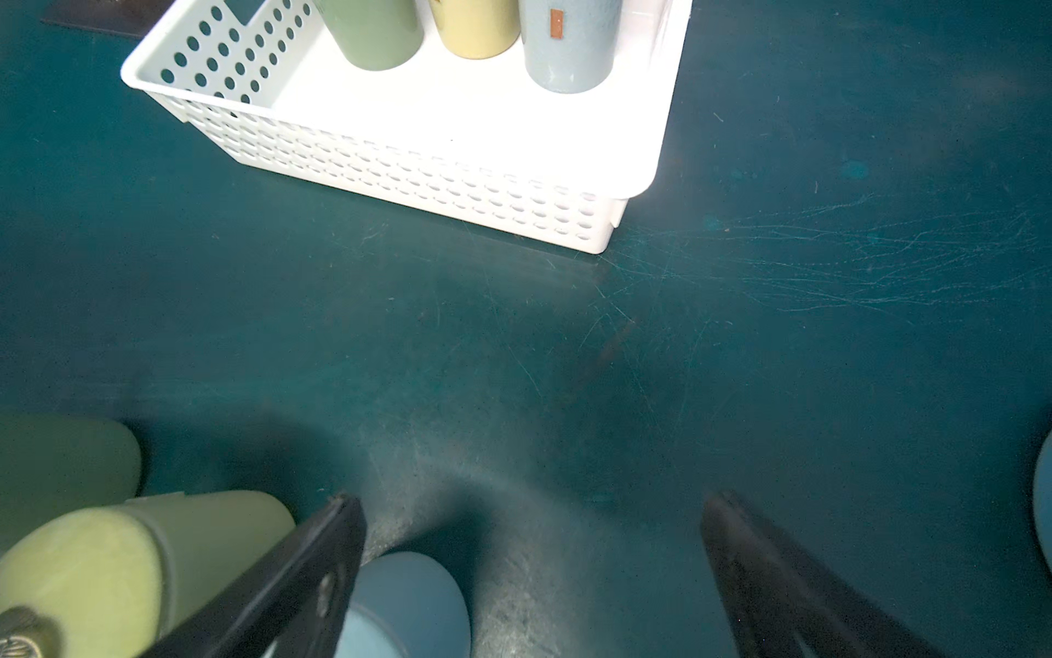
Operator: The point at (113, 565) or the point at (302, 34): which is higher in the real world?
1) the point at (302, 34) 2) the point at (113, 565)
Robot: 2
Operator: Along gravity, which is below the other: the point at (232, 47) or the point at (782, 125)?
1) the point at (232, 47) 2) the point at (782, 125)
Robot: 2
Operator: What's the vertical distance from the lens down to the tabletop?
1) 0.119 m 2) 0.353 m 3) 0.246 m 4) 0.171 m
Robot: 3
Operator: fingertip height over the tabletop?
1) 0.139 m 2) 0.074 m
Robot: 1
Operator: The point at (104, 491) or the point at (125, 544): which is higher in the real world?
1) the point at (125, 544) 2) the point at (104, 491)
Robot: 1
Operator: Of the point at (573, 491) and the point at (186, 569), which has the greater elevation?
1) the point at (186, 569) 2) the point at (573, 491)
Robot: 1
